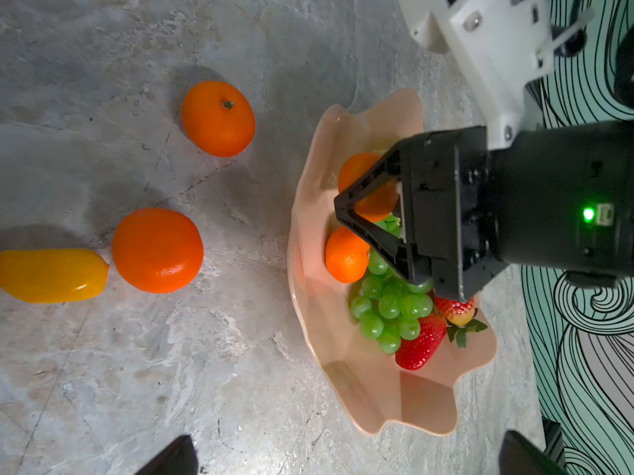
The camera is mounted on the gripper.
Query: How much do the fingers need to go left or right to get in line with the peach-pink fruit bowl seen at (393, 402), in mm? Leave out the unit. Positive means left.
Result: -34
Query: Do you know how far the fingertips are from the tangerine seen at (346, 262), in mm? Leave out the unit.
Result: 152
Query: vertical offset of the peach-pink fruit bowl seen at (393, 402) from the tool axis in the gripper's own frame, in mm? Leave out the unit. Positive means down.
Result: 110
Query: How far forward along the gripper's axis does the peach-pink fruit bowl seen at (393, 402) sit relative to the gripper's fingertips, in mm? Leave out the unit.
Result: 110
